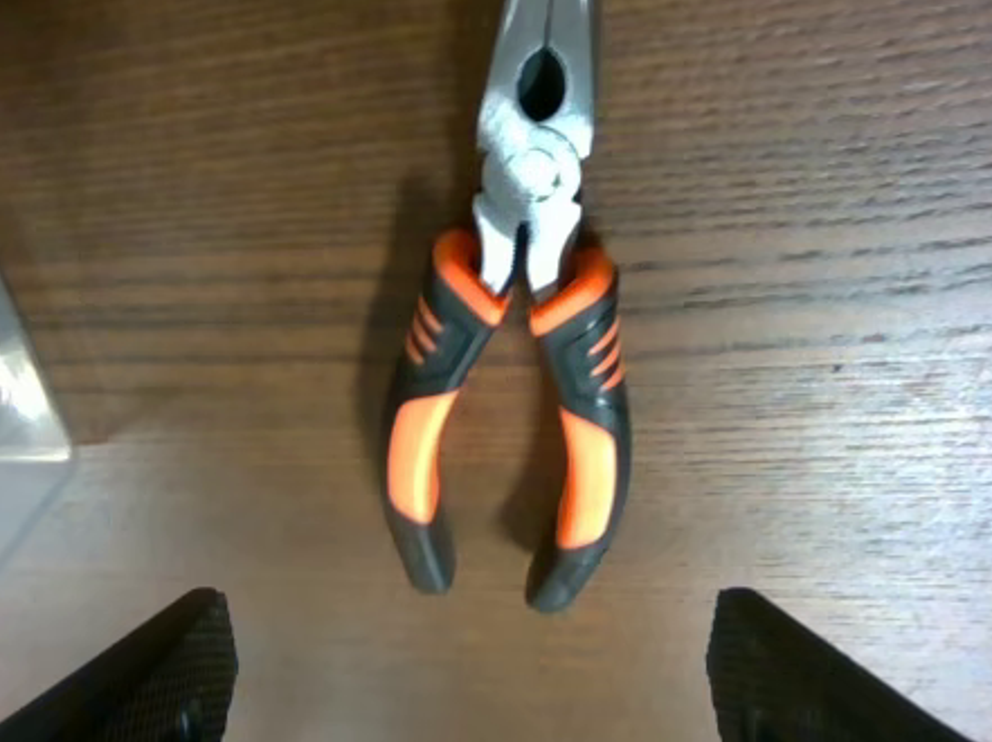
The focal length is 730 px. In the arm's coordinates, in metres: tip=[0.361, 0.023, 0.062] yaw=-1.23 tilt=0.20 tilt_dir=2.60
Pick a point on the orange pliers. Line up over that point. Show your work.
Orange pliers: pixel (536, 115)
Where the gripper would land: (515, 345)
Offset right in the picture ~ 0.002 m
Offset up in the picture ~ 0.050 m
Picture right, in the arm's axes = (cos(yaw), sin(yaw)) = (cos(-1.23), sin(-1.23)) = (0.334, -0.942)
Picture up, in the arm's axes = (-sin(yaw), cos(yaw)) = (0.942, 0.334)
Move = offset right * picture right + offset up * picture up = 0.002 * (0.334, -0.942) + 0.050 * (0.942, 0.334) = (0.048, 0.015) m
New position = tip + move = (0.361, 0.023) + (0.048, 0.015) = (0.409, 0.038) m
Distance to move = sqrt(0.048**2 + 0.015**2) = 0.050 m
Lined up to begin with (within 0.02 m)? 0.050 >= 0.02, so no
